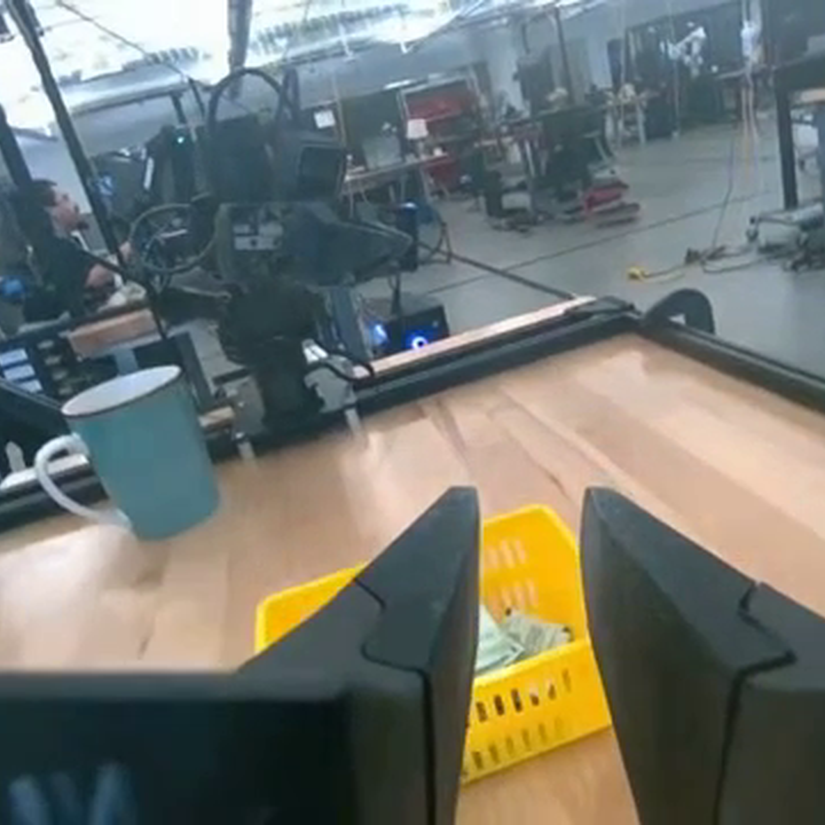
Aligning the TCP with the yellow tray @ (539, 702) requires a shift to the right.
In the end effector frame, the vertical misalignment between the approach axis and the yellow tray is 0.15 m down.
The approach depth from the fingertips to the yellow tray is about 0.13 m.
